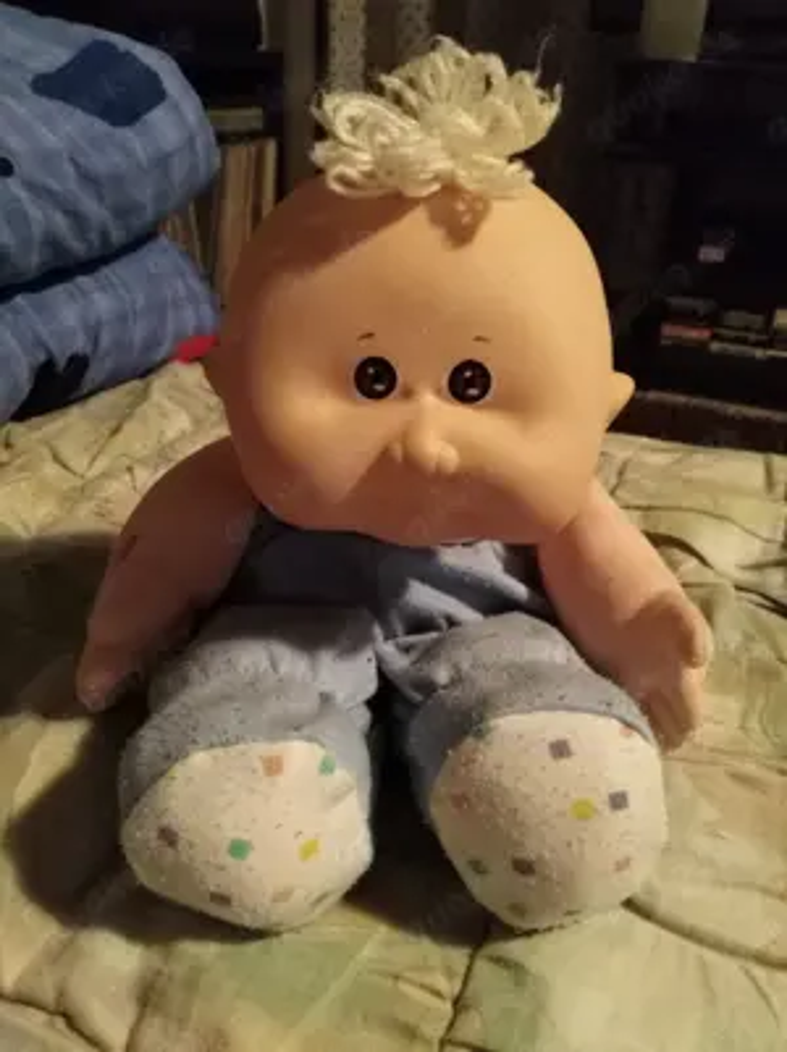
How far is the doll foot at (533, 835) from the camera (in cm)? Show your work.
Edge pixels: (428, 818), (667, 818)
Actual size ≈ 8.0 cm
Size in pixels = 667 - 428 = 239 px
Focal length ≈ 790 px
Depth = focal length · actual size / size in pixels = 790 · 8.0 / 239 = 26.4 cm
